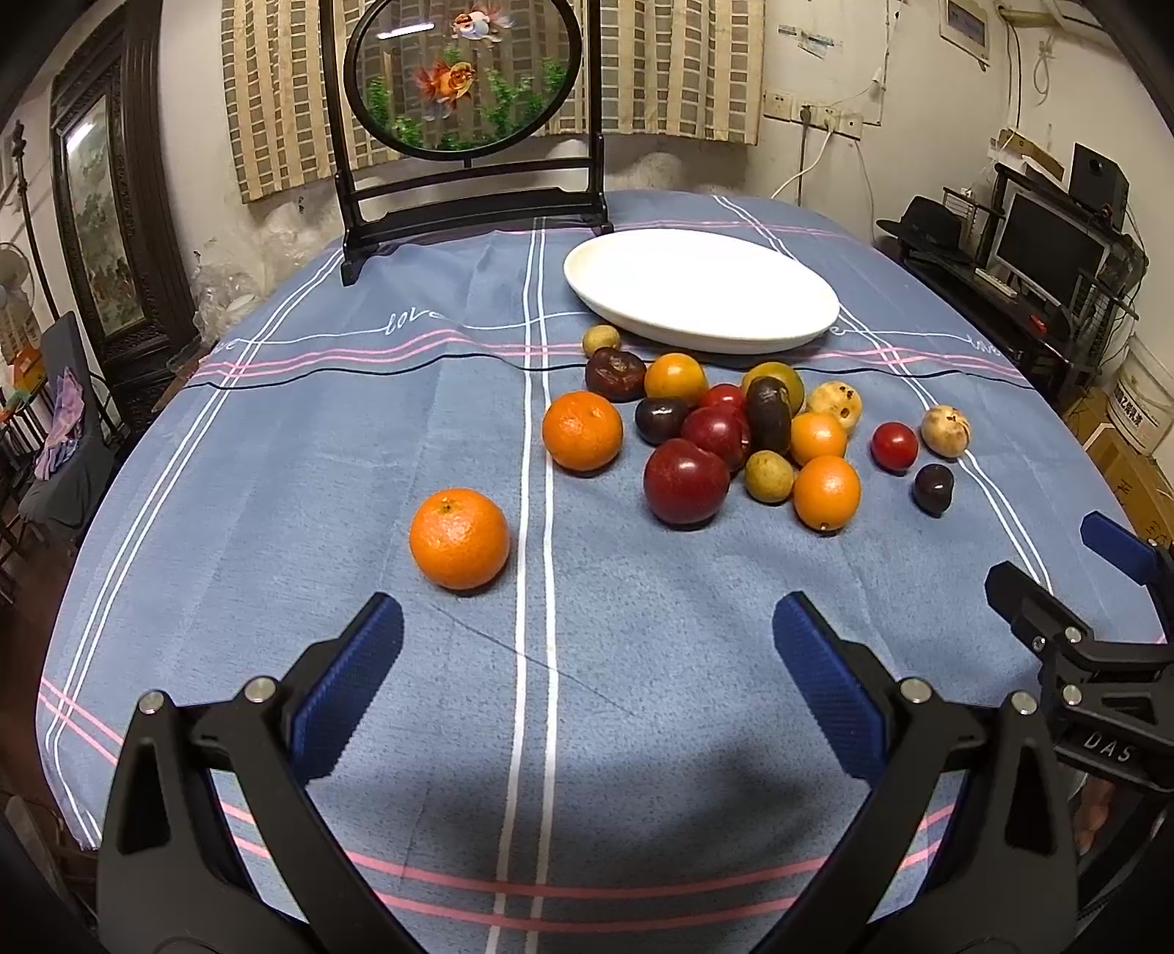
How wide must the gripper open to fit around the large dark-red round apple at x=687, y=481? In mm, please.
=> 40mm, roughly.
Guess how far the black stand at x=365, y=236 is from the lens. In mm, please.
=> 510mm or so.
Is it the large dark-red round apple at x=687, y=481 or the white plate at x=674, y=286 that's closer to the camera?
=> the large dark-red round apple
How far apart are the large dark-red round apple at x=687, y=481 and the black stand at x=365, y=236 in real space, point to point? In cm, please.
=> ~56.7cm
